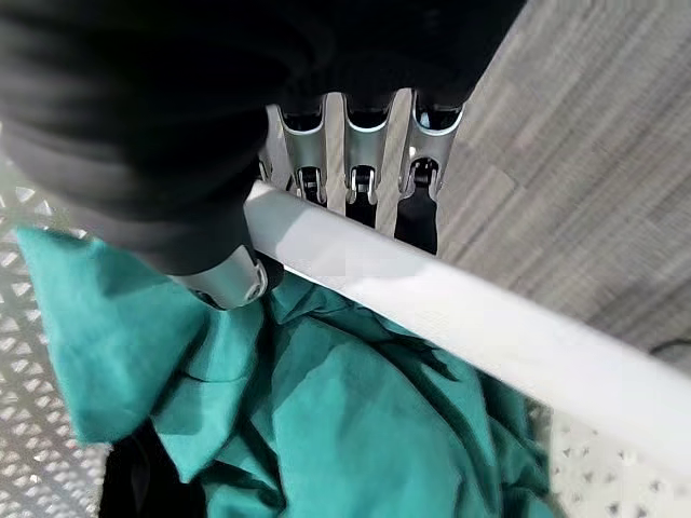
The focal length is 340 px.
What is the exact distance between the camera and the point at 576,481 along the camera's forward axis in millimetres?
152

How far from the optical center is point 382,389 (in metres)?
0.134

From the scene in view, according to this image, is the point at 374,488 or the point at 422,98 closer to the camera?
the point at 422,98

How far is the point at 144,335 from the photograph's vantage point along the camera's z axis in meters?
0.119

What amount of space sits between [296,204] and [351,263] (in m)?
0.024

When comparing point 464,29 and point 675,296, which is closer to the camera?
point 464,29

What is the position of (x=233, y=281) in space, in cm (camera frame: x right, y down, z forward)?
(-2.6, 0.2, 9.1)

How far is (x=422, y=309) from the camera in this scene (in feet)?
0.313

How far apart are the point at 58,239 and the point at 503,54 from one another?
0.956 m

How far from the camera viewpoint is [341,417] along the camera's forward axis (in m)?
0.129

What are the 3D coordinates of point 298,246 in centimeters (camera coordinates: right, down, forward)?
(-0.9, -0.9, 10.3)

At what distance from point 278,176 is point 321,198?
0.133ft

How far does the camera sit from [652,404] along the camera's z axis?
81mm

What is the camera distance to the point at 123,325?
0.383ft

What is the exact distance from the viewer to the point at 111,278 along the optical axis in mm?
113

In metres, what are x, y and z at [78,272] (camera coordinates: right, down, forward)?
(-0.081, -0.001, 0.110)

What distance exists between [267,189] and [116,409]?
97 millimetres

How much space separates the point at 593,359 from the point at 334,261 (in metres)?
0.071

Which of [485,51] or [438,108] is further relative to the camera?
[438,108]

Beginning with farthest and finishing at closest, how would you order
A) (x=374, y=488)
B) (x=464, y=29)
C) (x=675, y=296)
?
1. (x=675, y=296)
2. (x=374, y=488)
3. (x=464, y=29)

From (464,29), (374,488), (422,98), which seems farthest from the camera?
(374,488)

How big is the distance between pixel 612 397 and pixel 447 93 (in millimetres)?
86

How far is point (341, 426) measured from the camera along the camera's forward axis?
0.129 metres
